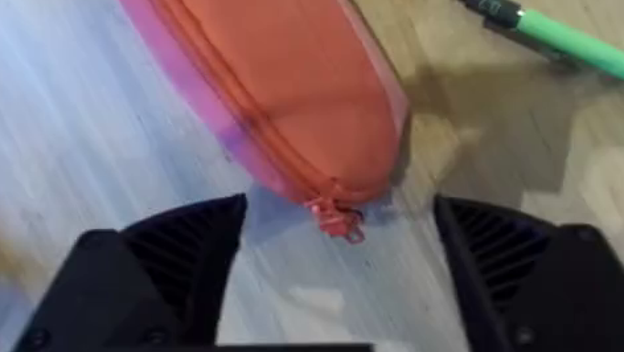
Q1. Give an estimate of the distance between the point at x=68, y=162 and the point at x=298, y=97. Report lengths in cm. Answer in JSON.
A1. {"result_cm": 19.2}

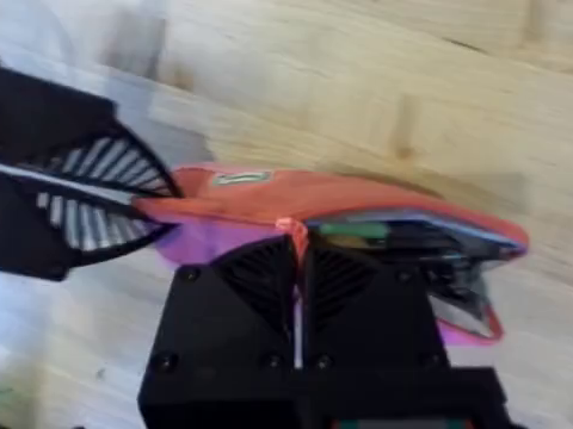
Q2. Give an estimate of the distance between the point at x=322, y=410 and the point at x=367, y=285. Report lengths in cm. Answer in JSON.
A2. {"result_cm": 5.4}

